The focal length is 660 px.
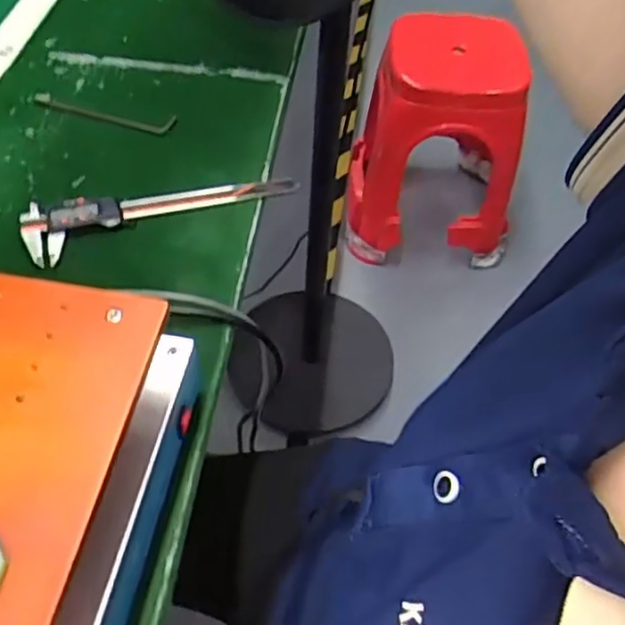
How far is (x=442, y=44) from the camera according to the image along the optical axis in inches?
48.91

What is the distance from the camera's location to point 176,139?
0.633 m

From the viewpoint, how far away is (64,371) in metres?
0.349

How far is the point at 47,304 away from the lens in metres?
0.372

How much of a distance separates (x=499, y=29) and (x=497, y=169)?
287 millimetres

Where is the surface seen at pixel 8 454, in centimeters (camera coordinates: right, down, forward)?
(-14.6, 6.8, 31.8)

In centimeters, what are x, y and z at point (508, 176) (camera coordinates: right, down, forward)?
(42.8, -29.8, 144.0)

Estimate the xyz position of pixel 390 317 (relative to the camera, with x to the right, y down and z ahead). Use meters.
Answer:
(0.161, 0.011, 1.372)

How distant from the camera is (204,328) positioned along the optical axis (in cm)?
49.9

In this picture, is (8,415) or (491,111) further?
(491,111)

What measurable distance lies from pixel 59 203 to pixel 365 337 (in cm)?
85.7

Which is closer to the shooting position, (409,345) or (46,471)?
(46,471)

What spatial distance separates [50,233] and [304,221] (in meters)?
0.583

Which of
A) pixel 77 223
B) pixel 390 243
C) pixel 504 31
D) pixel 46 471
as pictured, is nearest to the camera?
pixel 46 471

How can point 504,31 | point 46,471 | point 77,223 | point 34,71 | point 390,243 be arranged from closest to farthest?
1. point 46,471
2. point 77,223
3. point 34,71
4. point 504,31
5. point 390,243

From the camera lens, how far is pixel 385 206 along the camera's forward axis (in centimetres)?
139.0

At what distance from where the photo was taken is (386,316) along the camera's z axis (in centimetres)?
137.5

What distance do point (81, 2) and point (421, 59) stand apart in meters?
0.670

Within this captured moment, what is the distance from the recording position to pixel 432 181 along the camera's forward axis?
1.646 m

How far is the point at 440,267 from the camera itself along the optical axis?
1506mm

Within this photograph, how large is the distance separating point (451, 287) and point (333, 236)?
1.153 ft

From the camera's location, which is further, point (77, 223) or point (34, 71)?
point (34, 71)

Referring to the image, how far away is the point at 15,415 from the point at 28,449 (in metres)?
0.022
